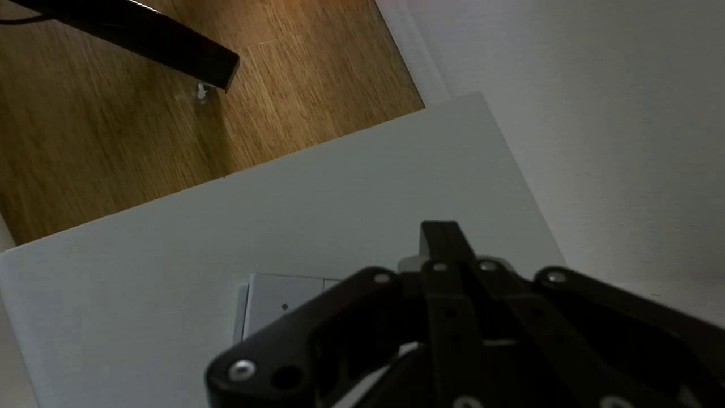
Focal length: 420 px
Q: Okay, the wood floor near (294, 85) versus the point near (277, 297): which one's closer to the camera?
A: the point near (277, 297)
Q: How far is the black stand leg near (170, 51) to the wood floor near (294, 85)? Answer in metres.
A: approximately 0.267 m
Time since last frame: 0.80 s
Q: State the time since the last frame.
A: 0.80 s
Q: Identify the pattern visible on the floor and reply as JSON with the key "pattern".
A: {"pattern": "wood grain"}
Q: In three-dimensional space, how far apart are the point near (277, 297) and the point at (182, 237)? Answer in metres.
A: approximately 0.059 m
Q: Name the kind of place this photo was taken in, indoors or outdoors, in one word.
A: Indoors
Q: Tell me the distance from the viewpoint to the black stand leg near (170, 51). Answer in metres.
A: approximately 0.723 m
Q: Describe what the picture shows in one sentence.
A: A black robot gripper hovers over a plain pale surface with a light-colored boxy object on it, beside a white wall and above a brown floor where the end of a black leg is visible.
